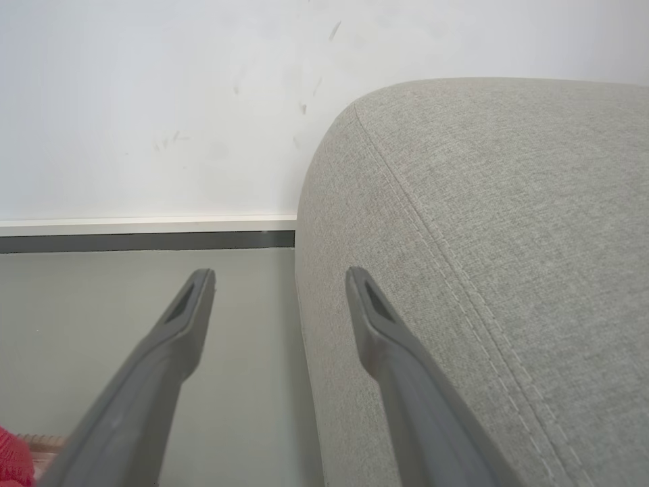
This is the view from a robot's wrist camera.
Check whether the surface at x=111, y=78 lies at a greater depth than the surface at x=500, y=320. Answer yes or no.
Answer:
Yes.
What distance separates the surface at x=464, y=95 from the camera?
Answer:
Its depth is about 26.2cm.
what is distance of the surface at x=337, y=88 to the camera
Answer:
Somewhere near 44.5cm.
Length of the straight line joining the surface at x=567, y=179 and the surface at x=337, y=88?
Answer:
Looks like 33.9cm.
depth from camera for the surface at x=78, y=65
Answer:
I'd say 37.6cm.
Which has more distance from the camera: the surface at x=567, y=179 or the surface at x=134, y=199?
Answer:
The surface at x=134, y=199 is deeper.
